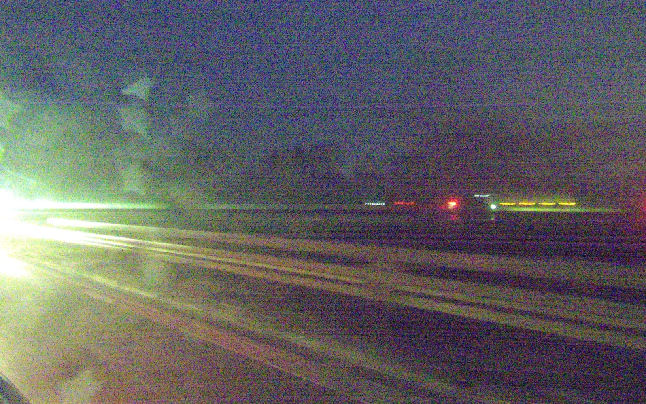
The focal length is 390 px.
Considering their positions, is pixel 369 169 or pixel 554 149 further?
pixel 369 169

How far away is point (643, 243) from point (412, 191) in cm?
446

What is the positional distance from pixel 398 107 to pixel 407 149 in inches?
101

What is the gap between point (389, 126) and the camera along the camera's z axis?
27.3 feet

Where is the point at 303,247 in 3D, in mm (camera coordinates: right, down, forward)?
(-607, 1385, 12520)

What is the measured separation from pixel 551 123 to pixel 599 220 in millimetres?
2193

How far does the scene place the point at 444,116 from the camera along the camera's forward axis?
26.5 feet

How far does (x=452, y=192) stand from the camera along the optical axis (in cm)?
864

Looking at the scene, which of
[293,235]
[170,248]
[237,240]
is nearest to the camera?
[170,248]

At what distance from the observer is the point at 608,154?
6741 millimetres

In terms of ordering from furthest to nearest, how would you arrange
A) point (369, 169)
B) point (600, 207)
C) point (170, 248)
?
point (170, 248) → point (369, 169) → point (600, 207)

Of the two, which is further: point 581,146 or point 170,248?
point 170,248

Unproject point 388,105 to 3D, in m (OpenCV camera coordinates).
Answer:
(1.29, -1.84, 7.76)

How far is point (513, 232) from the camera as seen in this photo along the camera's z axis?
7.34 m

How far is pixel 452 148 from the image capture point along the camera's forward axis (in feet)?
25.7

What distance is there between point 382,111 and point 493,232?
3.18 m

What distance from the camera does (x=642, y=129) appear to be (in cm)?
737

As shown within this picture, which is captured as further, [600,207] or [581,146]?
[600,207]

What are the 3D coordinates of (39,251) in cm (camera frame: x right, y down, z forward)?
(-739, 124, 1022)

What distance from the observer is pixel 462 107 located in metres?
8.03

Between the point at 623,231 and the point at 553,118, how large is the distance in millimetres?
2674

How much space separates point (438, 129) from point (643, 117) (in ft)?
12.0

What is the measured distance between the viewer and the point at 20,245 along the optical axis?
39.1 feet
